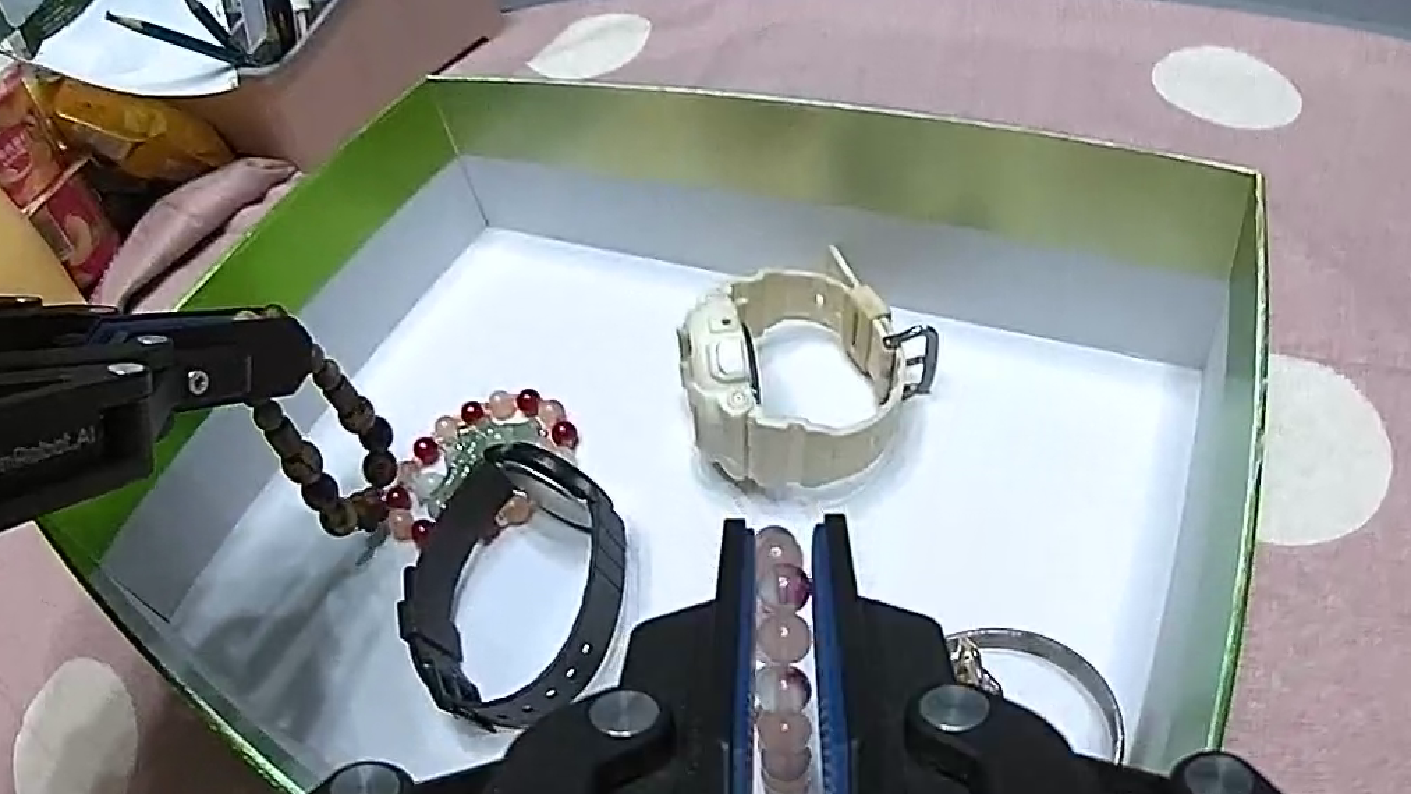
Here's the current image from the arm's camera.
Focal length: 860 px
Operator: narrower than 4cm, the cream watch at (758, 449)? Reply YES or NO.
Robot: NO
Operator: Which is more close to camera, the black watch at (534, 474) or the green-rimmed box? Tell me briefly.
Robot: Closer: the black watch
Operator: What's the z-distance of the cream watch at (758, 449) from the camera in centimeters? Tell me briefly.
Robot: 21cm, roughly.
